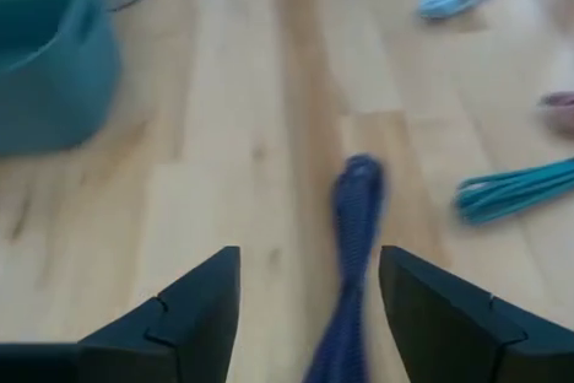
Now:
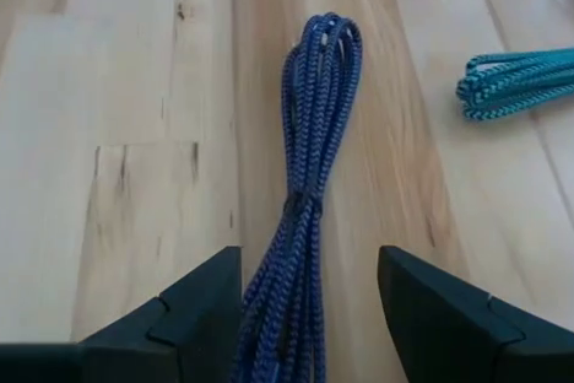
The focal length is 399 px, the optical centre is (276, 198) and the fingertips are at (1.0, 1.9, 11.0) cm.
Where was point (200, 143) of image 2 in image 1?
[278, 248]
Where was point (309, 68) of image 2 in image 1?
[349, 195]
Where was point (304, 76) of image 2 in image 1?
[346, 201]
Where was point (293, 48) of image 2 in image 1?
[337, 178]
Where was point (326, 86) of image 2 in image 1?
[362, 207]
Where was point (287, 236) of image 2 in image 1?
[340, 317]
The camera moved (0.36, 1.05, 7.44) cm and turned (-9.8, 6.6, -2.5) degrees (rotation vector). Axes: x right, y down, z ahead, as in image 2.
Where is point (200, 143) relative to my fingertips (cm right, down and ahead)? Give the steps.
In image 1: (278, 248)
Lens distortion: small
With the camera's turn undone = (278, 248) rotated by (9.8, -6.6, 2.5) degrees = (231, 179)
Shift in y = 179 − 143 = 36 px
Pixels from centre = 179 − 198 = -19 px
Depth = (focal length × move down − pixels from centre × move ahead) ÷ shift = (399 × 1.05 − (-19) × 7.44) ÷ 36 = (418.95 − (-141.36)) ÷ 36 = 560.31 ÷ 36 = 15.6 cm
Right of the camera = (x − centre x) × depth ÷ focal length = (200 − 276) × 15.6 ÷ 399 = -3.0 cm
Down from the camera = (y − centre y) × depth ÷ focal length = (143 − 198) × 15.6 ÷ 399 = -2.2 cm
From the fingertips = (right, down, depth) − fingertips = (-3.0, -2.2, 15.6) − (1.0, 1.9, 11.0) = (-4.0, -4.1, 4.6) cm
Would closing now pinch that exact spot? no
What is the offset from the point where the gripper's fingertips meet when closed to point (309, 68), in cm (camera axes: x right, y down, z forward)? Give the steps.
In image 1: (349, 195)
Lens distortion: small
With the camera's turn undone = (349, 195) rotated by (9.8, -6.6, 2.5) degrees = (304, 129)
Shift in y = 129 − 68 = 61 px
Pixels from centre = 129 − 198 = -69 px
Depth = (focal length × move down − pixels from centre × move ahead) ÷ shift = (399 × 1.05 − (-69) × 7.44) ÷ 61 = (418.95 − (-513.36)) ÷ 61 = 932.31 ÷ 61 = 15.3 cm
Right of the camera = (x − centre x) × depth ÷ focal length = (309 − 276) × 15.3 ÷ 399 = 1.3 cm
Down from the camera = (y − centre y) × depth ÷ focal length = (68 − 198) × 15.3 ÷ 399 = -5.0 cm
From the fingertips = (right, down, depth) − fingertips = (1.3, -5.0, 15.3) − (1.0, 1.9, 11.0) = (0.3, -6.9, 4.3) cm
Would closing now pinch that exact spot? no
